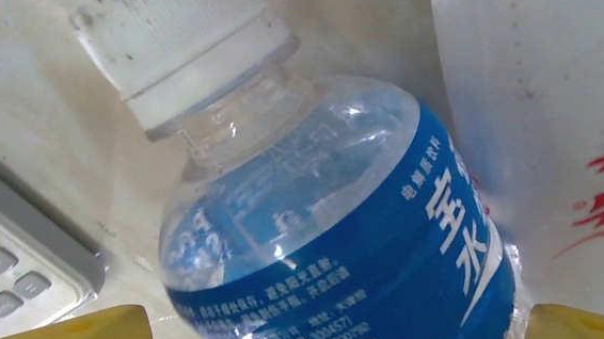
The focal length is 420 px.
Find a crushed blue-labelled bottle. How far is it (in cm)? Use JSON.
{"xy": [337, 263], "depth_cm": 6.1}
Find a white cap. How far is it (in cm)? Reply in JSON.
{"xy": [183, 27], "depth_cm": 6.0}
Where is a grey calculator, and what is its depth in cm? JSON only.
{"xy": [48, 274], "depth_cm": 12.7}
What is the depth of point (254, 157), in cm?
7.1
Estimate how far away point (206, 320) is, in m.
0.068
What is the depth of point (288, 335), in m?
0.065
